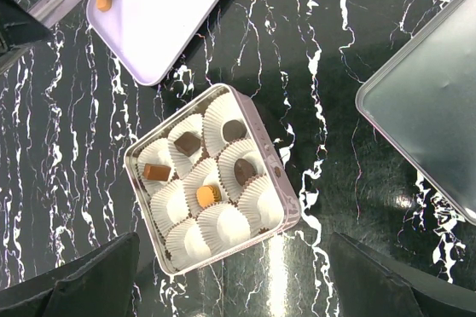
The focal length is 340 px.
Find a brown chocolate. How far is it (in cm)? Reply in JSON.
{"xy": [188, 144], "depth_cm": 44.4}
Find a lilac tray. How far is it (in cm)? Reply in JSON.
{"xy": [148, 27], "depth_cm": 50.1}
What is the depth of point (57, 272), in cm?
9.8
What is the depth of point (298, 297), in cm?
39.5
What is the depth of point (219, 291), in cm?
44.7
